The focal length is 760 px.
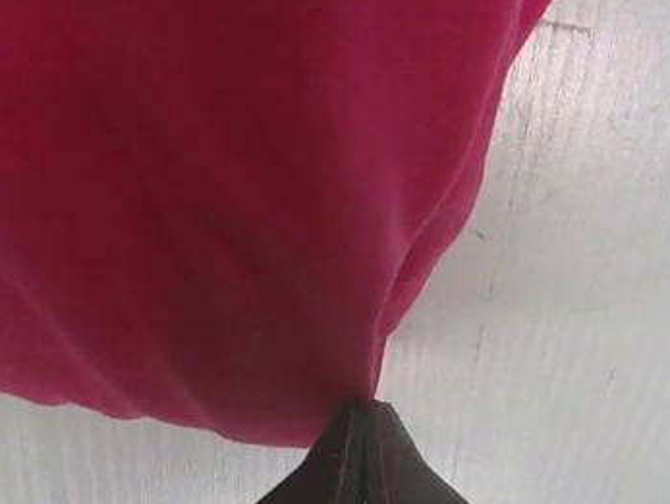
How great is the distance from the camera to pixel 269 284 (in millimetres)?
114

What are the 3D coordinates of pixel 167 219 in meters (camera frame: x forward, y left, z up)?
(0.108, 0.024, 0.004)

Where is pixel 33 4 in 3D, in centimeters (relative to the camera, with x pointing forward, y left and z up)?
(9.4, 3.6, 2.9)

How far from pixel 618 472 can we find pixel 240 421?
0.340ft

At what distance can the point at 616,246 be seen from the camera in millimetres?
159

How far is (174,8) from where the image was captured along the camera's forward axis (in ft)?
0.309

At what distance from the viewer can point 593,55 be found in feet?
0.481

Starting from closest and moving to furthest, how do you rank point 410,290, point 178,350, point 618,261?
point 178,350 → point 410,290 → point 618,261

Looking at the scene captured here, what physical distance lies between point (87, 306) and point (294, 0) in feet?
0.170

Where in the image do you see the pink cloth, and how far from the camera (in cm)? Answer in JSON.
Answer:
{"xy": [118, 128], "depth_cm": 10.2}

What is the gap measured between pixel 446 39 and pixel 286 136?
2.4cm

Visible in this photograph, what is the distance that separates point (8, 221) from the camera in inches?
4.05

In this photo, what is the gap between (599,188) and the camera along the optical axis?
0.509 ft

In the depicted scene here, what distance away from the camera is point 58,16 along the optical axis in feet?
0.311

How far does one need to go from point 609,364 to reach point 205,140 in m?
0.112

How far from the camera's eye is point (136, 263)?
0.362 ft

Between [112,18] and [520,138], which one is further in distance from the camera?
[520,138]
